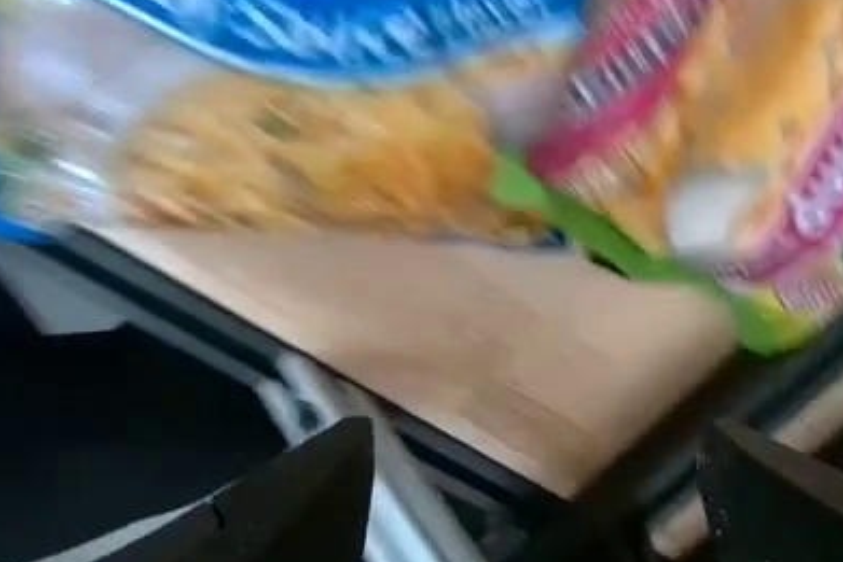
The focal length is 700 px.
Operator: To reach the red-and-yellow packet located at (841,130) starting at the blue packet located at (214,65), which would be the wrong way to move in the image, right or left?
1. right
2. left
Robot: 2
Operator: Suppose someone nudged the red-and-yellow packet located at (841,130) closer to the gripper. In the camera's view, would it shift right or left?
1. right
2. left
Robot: 2
